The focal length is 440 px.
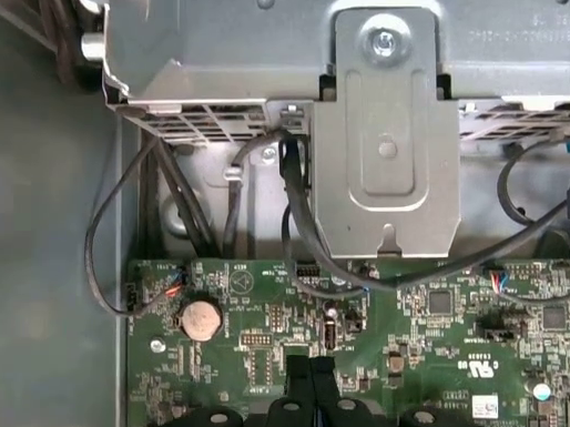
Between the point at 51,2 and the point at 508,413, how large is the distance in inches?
10.49

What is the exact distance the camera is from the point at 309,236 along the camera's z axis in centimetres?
16.0

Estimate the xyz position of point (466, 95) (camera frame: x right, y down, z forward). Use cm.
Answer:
(6.1, -4.0, 14.8)

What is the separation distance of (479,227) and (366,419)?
168 mm

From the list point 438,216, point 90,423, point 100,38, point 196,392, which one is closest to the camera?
point 100,38

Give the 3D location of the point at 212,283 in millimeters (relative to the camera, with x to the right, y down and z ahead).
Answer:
(-38, 36, 230)

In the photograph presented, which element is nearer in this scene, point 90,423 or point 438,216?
point 438,216

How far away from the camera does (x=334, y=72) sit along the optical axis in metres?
0.150

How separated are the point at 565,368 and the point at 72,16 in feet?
0.880

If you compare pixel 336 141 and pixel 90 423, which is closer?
pixel 336 141

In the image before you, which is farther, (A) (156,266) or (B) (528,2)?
(A) (156,266)

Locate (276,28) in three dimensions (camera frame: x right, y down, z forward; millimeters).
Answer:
(-3, -63, 148)

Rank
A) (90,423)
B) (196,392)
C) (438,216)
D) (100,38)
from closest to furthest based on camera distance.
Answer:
1. (100,38)
2. (438,216)
3. (90,423)
4. (196,392)

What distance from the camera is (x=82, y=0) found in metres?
0.087

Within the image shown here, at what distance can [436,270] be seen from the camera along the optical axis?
0.723 ft

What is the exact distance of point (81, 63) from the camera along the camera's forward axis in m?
0.155

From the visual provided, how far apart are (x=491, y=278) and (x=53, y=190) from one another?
19.5 cm

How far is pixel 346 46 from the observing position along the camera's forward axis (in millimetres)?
147

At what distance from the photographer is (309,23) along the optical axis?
0.148 meters

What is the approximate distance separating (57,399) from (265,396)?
0.334 ft

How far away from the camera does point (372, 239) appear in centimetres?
14.7

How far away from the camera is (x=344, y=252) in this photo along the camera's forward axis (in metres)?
0.147

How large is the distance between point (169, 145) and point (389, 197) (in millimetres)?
137
